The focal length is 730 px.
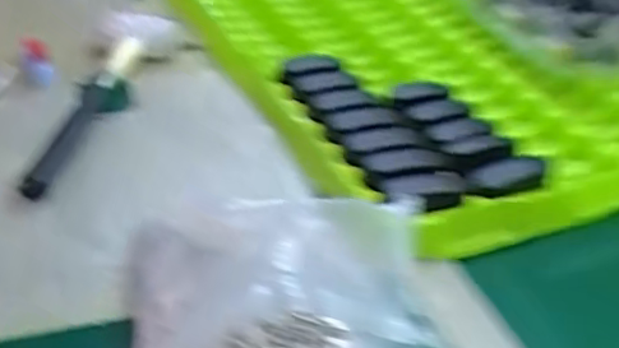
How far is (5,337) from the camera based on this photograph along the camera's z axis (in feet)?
1.348

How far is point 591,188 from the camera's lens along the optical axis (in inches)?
21.73

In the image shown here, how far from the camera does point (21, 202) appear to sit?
49.7 cm

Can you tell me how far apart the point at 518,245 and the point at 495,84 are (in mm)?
208

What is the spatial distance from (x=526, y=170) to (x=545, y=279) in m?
0.079

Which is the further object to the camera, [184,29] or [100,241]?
[184,29]

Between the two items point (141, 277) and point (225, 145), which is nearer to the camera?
point (141, 277)

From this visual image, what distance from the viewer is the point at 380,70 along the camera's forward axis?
0.716 meters

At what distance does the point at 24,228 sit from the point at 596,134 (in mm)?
469

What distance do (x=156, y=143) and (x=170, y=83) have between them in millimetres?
92

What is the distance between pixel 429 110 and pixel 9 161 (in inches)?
12.80

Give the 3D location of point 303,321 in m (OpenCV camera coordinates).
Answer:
(-0.004, 0.087, 0.427)

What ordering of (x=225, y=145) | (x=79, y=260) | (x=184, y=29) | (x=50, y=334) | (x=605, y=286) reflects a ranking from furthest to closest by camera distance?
(x=184, y=29) → (x=225, y=145) → (x=605, y=286) → (x=79, y=260) → (x=50, y=334)

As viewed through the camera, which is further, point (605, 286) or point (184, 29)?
point (184, 29)

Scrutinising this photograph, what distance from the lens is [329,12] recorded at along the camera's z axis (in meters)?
0.770

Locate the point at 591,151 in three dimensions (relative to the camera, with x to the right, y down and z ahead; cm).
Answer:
(23.5, -1.9, 61.3)

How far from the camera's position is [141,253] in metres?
0.464

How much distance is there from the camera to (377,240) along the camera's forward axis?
0.458 metres

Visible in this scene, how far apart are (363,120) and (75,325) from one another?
0.259 m

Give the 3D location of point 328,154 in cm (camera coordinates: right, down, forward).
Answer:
(1.4, -1.4, 53.2)

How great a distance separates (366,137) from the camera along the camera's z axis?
533 mm

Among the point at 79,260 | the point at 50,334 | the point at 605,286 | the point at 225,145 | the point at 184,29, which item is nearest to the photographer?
the point at 50,334

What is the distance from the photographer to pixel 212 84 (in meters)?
0.645
